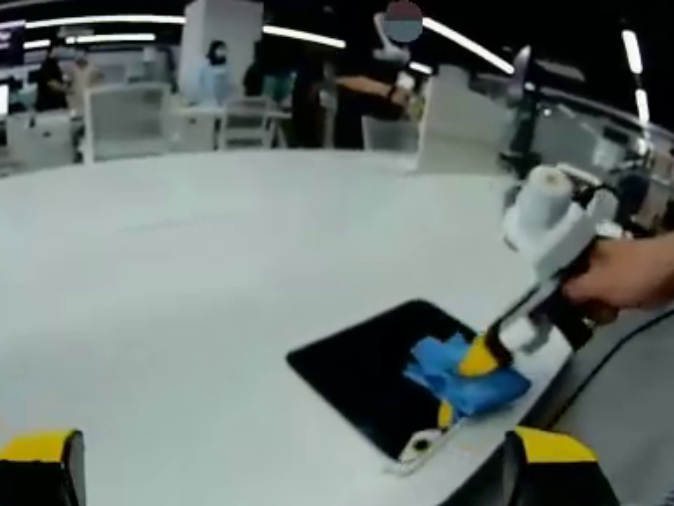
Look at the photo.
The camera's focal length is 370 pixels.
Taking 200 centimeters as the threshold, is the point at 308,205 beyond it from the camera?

no

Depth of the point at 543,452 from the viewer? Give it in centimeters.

8.3 centimeters

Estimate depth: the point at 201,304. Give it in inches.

15.7 inches

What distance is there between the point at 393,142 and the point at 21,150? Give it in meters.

2.628 meters

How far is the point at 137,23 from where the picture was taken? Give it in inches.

137.7 inches

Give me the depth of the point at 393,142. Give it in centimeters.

178.8 centimeters

